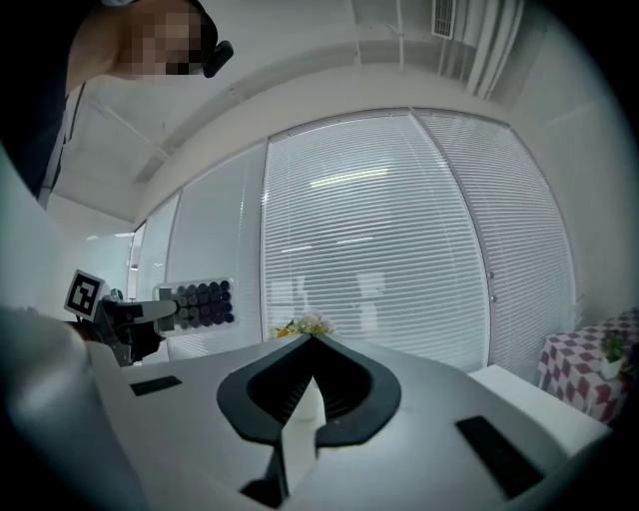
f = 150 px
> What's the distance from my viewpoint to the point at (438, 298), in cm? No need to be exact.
49cm.
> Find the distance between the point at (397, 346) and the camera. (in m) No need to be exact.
0.50m.
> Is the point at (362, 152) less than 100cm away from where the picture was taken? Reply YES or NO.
YES.
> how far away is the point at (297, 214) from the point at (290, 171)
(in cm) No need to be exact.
30cm.
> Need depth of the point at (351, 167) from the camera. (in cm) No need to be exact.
70cm.
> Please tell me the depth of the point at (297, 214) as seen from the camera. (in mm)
730mm.
